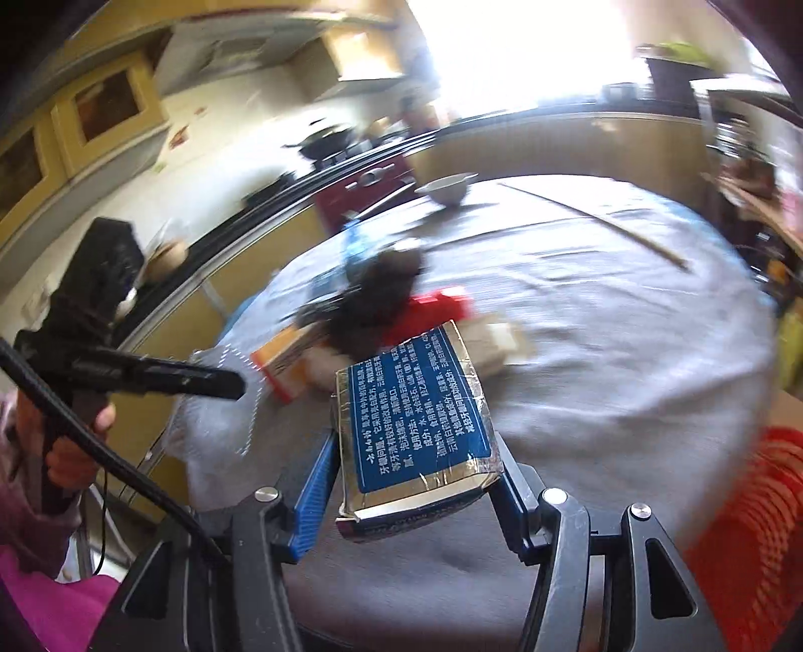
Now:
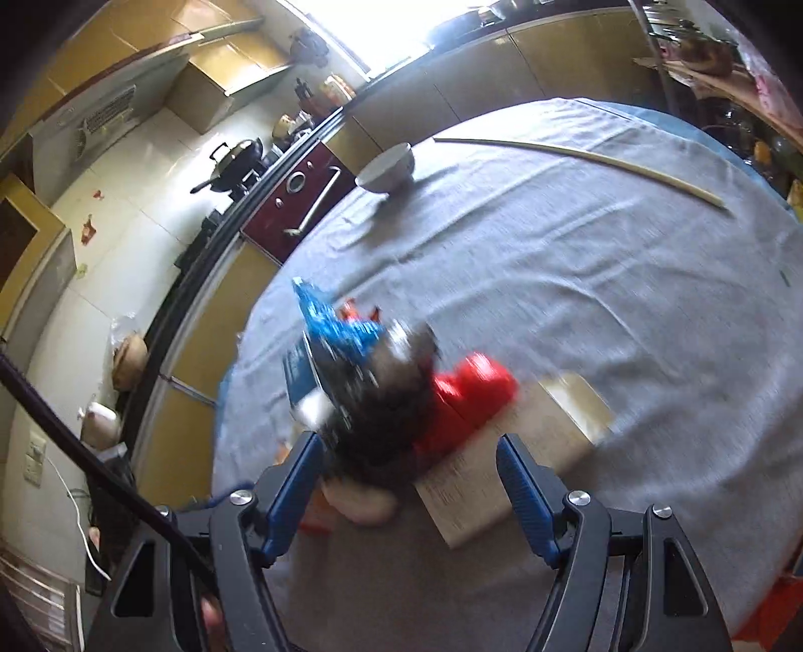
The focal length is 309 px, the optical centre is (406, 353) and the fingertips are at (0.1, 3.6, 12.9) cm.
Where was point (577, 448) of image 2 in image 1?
[495, 356]
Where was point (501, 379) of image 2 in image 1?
[457, 301]
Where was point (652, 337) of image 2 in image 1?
[586, 321]
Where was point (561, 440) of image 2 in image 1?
[487, 349]
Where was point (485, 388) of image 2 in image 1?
[445, 304]
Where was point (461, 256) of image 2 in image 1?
[472, 255]
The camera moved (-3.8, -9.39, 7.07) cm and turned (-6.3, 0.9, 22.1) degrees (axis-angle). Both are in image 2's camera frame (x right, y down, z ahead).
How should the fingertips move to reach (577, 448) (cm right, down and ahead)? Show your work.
Same point in image 1: (495, 356)
Lens distortion: too large to triangulate
Estimated depth ≈ 13.8 cm
Right of the camera ≈ 8.9 cm
Down from the camera ≈ 4.9 cm
From the fingertips = (right, down, depth) - fingertips = (8.9, 4.9, 13.8) - (0.1, 3.6, 12.9) = (8.8, 1.3, 0.9) cm
Would closing now pinch that exact spot? no
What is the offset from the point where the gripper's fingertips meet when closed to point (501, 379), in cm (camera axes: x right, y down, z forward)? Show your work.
Same point in image 1: (457, 301)
Lens distortion: small
With the camera's turn undone = (457, 301) rotated by (6.3, -0.9, -22.1) degrees = (423, 251)
Shift in y = 251 - 379 = -128 px
Pixels from centre = 251 - 353 = -102 px
Depth = (focal length * move down - pixels from centre * move ahead) / shift = (309 * (-9.39) - (-102) * 7.07) / (-128) = (-2901.51 - (-721.14)) / (-128) = -2180.37 / (-128) = 17.0 cm
Right of the camera ≈ 5.4 cm
Down from the camera ≈ 1.5 cm
From the fingertips = (right, down, depth) - fingertips = (5.4, 1.5, 17.0) - (0.1, 3.6, 12.9) = (5.3, -2.1, 4.1) cm
Would closing now pinch that exact spot? no
